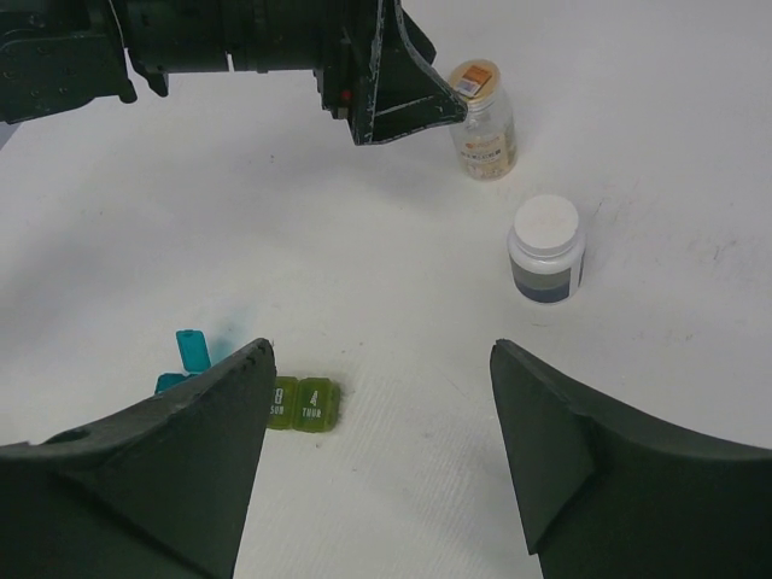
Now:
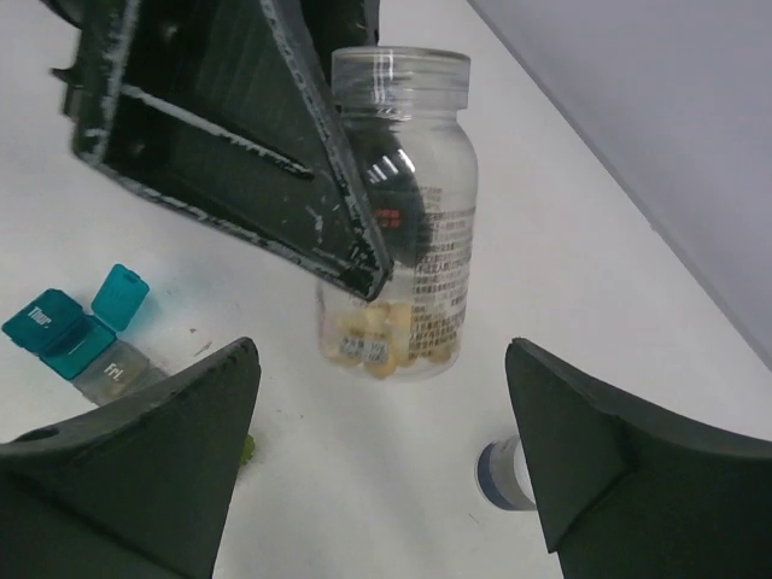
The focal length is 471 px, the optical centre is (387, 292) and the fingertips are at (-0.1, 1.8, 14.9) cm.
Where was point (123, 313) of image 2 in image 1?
[201, 358]
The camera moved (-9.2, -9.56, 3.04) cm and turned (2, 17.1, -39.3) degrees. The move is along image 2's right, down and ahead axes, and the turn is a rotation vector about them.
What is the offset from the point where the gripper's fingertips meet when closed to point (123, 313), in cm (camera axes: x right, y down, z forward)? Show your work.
In image 1: (201, 358)
Lens distortion: small
Corrected for the turn = (201, 358) rotated by (-2, -17.1, 39.3) degrees = (16, 176)
Disparity in y = 176 - 313 = -137 px
Pixels from centre = 176 - 292 = -116 px
Depth = (focal length × move down - pixels from centre × move ahead) / disparity = (471 × (-9.56) - (-116) × 3.04) / (-137) = (-4502.76 - (-352.64)) / (-137) = -4150.12 / (-137) = 30.3 cm
Right of the camera ≈ -17.2 cm
Down from the camera ≈ 1.3 cm
Offset = (right, down, depth) - fingertips = (-17.2, 1.3, 30.3) - (-0.1, 1.8, 14.9) = (-17.1, -0.5, 15.4) cm
Would the fingertips close on that exact spot? no
